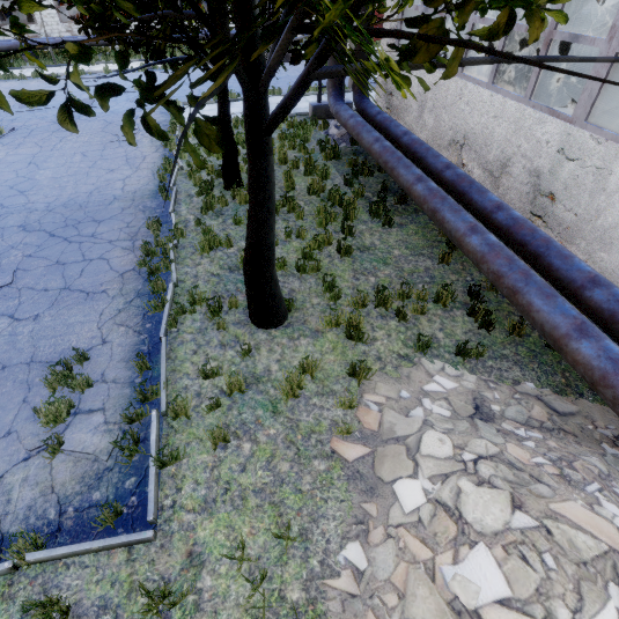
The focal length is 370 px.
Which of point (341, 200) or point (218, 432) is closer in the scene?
point (218, 432)

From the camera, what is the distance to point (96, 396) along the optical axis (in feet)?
19.0

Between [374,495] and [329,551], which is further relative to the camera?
[374,495]

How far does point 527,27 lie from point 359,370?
7.61 meters

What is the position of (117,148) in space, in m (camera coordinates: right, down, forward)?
(-7.10, -5.95, 13.17)

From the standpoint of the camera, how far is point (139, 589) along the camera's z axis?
3.73 meters

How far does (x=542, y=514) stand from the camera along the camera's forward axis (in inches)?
149

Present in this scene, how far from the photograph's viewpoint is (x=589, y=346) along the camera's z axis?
194 inches

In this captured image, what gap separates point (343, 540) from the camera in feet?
14.6

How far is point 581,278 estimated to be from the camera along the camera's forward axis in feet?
19.4

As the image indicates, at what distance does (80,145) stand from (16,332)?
998 centimetres

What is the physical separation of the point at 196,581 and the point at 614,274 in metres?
7.83

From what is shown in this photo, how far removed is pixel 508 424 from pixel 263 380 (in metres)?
3.66

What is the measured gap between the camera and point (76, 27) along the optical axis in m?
27.4

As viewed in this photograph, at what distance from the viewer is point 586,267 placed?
237 inches

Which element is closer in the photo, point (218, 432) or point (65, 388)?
point (218, 432)

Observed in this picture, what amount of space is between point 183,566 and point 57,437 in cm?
246

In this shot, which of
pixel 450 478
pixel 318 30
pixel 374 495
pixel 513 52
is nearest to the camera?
pixel 318 30

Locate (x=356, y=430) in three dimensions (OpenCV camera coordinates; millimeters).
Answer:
(669, 1717, 5402)

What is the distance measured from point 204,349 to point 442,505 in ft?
13.9

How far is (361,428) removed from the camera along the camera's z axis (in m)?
5.43

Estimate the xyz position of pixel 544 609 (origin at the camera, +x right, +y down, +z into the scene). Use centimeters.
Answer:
(197, 252, 332)

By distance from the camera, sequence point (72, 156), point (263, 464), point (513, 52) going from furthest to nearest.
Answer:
point (513, 52) > point (72, 156) > point (263, 464)
